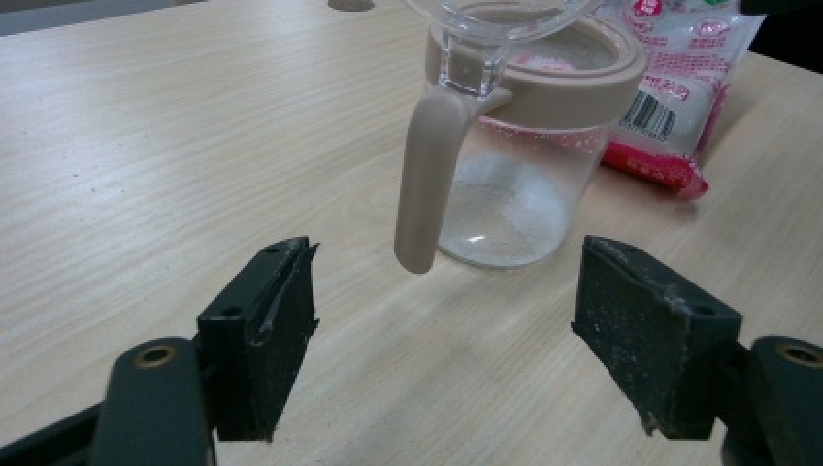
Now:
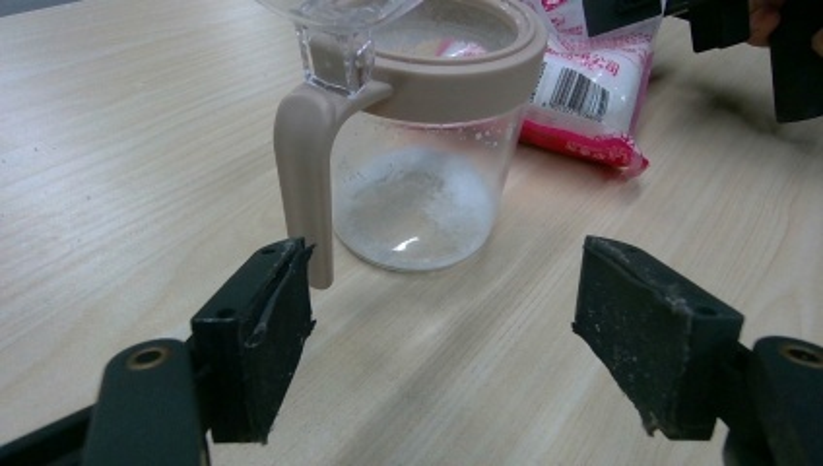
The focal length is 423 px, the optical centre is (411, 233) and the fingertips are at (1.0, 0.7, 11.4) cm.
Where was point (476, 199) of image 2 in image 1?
[549, 206]
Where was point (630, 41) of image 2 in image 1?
[706, 69]
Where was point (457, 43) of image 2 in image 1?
[542, 59]
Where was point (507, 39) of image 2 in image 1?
[601, 58]
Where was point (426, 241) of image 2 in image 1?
[503, 240]
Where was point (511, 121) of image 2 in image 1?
[604, 132]
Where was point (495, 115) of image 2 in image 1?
[596, 125]
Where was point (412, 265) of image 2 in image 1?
[491, 261]
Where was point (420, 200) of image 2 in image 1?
[497, 203]
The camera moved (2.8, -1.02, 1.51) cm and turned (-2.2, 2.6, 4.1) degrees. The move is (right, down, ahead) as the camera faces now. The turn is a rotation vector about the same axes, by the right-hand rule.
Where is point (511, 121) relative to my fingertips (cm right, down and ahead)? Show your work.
Same point in image 1: (604, 132)
Lens distortion: small
Corrected for the turn = (604, 132) rotated by (2.2, -2.6, -4.1) degrees = (575, 104)
Disparity in x = 575 - 511 = 64 px
Pixels from centre = 575 - 411 = 164 px
Depth = (focal length · move right - pixels from centre · move ahead) / disparity = (423 · 2.8 - 164 · 1.51) / 64 = (1184.4 - 247.64) / 64 = 936.76 / 64 = 14.6 cm
Right of the camera = (x - centre x) · depth / focal length = (511 - 411) · 14.6 / 423 = 3.5 cm
Down from the camera = (y - centre y) · depth / focal length = (121 - 233) · 14.6 / 423 = -3.9 cm
From the fingertips = (right, down, depth) - fingertips = (3.5, -3.9, 14.6) - (1.0, 0.7, 11.4) = (2.5, -4.6, 3.2) cm
Would the fingertips close on that exact spot? no
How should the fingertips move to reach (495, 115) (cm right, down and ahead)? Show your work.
Same point in image 1: (596, 125)
Lens distortion: small
Corrected for the turn = (596, 125) rotated by (2.2, -2.6, -4.1) degrees = (567, 97)
Disparity in x = 567 - 495 = 72 px
Pixels from centre = 567 - 411 = 156 px
Depth = (focal length · move right - pixels from centre · move ahead) / disparity = (423 · 2.8 - 156 · 1.51) / 72 = (1184.4 - 235.56) / 72 = 948.84 / 72 = 13.2 cm
Right of the camera = (x - centre x) · depth / focal length = (495 - 411) · 13.2 / 423 = 2.6 cm
Down from the camera = (y - centre y) · depth / focal length = (115 - 233) · 13.2 / 423 = -3.7 cm
From the fingertips = (right, down, depth) - fingertips = (2.6, -3.7, 13.2) - (1.0, 0.7, 11.4) = (1.6, -4.4, 1.8) cm
Would the fingertips close on that exact spot? no
